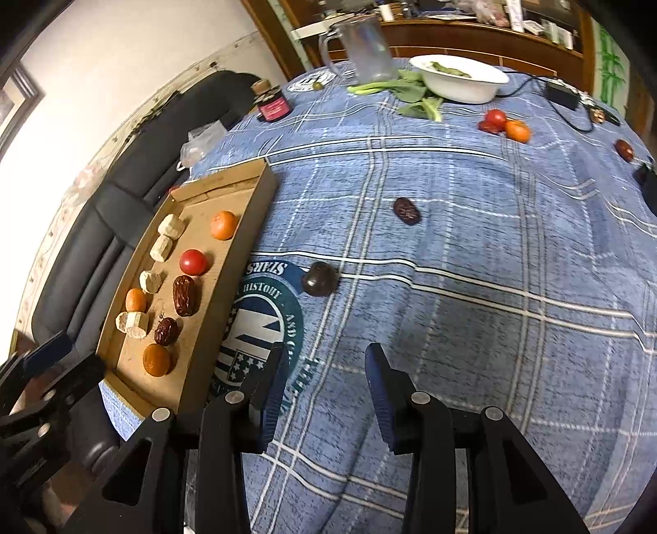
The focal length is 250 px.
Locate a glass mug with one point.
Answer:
(368, 47)

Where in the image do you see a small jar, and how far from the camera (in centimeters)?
(273, 105), 37.7 centimeters

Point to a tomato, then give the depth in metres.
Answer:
[495, 120], 0.205 metres

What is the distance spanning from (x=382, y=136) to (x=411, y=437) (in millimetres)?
267

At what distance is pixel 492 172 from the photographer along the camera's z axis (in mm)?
185

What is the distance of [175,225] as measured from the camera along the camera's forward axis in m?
0.30

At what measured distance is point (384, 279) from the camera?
18.6 centimetres

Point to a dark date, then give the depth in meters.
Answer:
(407, 210), 0.195 meters

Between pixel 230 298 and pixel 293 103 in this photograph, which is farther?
pixel 293 103

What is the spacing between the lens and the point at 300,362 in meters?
0.18

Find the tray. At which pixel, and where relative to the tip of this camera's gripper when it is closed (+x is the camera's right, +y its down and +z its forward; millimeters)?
[251, 230], offset (-76, -90, 116)

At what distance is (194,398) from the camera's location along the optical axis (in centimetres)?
17.4

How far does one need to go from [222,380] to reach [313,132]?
314mm

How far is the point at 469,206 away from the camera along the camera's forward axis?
188mm

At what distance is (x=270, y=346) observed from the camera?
19.5 centimetres

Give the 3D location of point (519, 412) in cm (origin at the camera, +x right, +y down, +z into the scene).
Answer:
(12.5, 8.3, 11.0)

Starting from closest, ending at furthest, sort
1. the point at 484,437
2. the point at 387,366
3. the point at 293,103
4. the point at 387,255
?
the point at 484,437 < the point at 387,366 < the point at 387,255 < the point at 293,103

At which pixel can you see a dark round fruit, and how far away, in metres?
(320, 279), 0.189 metres

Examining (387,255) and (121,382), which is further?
(121,382)

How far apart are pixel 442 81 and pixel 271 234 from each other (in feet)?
1.02

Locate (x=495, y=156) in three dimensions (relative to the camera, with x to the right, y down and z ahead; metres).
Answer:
(0.160, -0.119, 0.175)

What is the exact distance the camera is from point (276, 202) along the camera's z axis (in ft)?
0.91

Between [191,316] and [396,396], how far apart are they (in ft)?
0.75
